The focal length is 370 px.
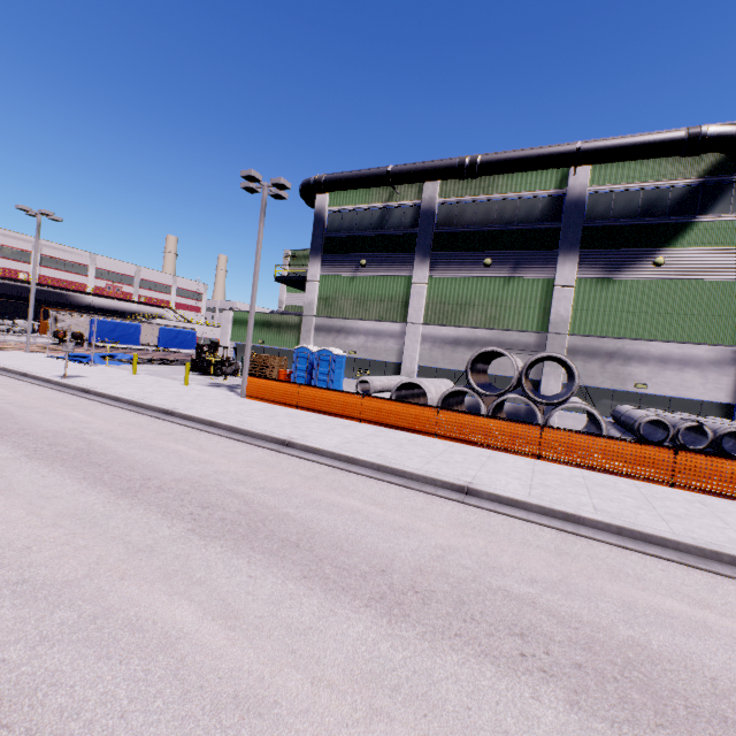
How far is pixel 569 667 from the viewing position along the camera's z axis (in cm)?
371

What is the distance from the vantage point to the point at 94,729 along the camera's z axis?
2627 mm

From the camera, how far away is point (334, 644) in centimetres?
364

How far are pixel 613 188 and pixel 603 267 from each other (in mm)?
4015

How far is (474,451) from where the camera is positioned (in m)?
11.7

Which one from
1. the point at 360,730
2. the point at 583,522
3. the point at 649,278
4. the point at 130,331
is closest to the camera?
the point at 360,730

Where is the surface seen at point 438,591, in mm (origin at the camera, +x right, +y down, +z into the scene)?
(902, 2851, 4691)

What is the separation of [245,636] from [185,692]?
0.69 m

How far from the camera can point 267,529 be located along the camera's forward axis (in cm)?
575

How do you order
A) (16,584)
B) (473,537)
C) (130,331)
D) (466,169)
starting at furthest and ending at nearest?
(130,331)
(466,169)
(473,537)
(16,584)

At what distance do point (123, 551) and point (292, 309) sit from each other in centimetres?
4388

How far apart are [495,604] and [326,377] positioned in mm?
19447

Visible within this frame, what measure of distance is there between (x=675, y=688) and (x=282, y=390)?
14190mm

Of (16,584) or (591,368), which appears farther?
(591,368)

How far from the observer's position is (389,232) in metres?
24.0

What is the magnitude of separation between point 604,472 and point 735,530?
3.61 m

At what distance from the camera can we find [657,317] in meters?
17.8

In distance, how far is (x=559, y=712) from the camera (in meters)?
3.20

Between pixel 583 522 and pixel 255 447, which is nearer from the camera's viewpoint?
pixel 583 522

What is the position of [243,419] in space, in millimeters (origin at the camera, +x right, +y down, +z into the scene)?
(-4204, 1724, 12398)

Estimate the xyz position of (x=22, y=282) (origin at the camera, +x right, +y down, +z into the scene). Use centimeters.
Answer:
(-5135, -1273, 5469)

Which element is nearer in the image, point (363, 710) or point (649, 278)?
point (363, 710)

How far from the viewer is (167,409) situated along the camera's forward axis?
1255 cm
